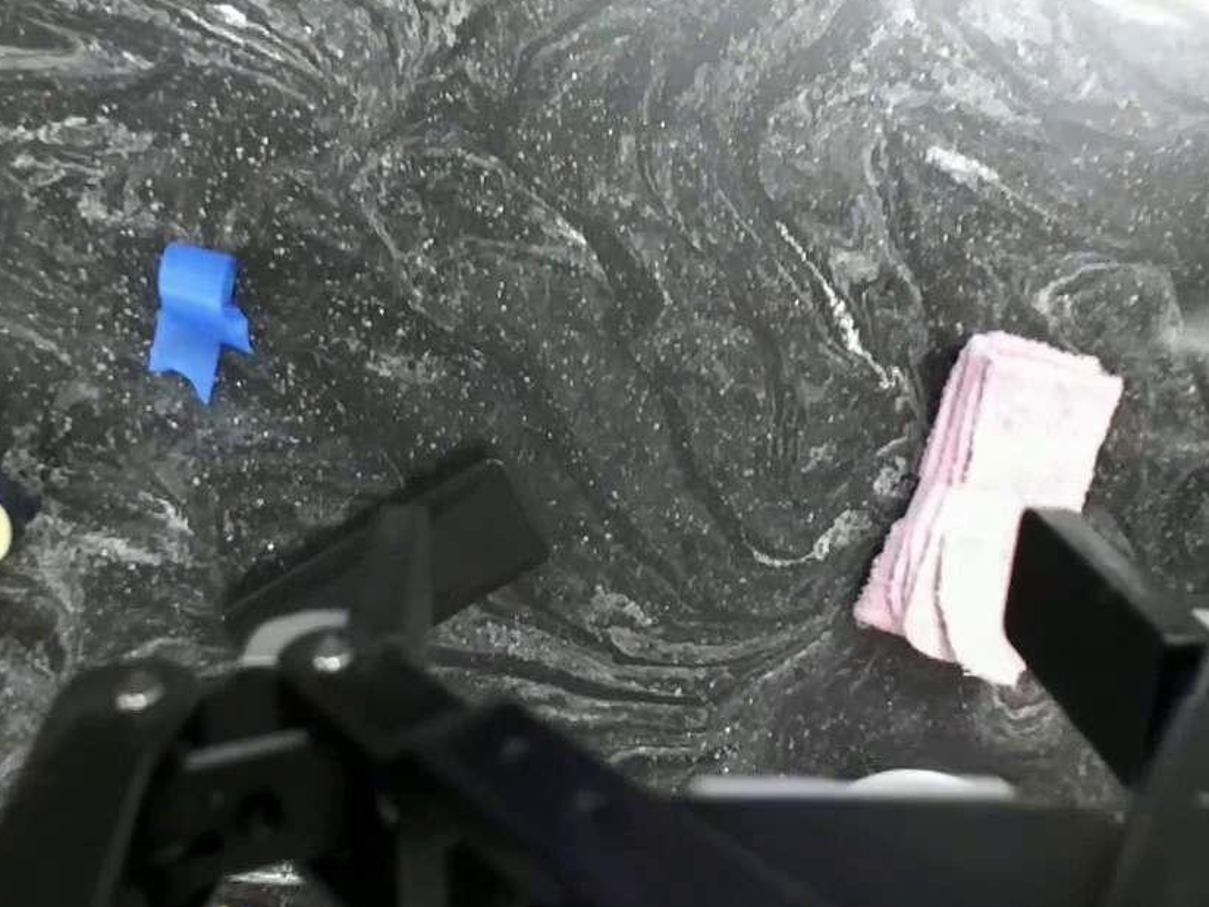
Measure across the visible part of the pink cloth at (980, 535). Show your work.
Physical span ≈ 14.0 cm
Opposite edges: (931, 656), (1056, 350)
Span in the image = √((1056 - 931)² + (656 - 350)²) = 331 px
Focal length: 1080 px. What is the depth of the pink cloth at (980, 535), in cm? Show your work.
Depth = focal length × physical span / span in the image = 1080 × 14.0 / 331 = 45.7 cm
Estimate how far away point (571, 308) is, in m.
0.438
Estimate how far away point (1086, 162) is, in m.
0.469
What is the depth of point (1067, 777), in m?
0.517
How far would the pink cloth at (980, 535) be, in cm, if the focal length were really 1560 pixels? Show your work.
Depth = focal length × physical span / span in the image = 1560 × 14.0 / 331 = 66.0 cm
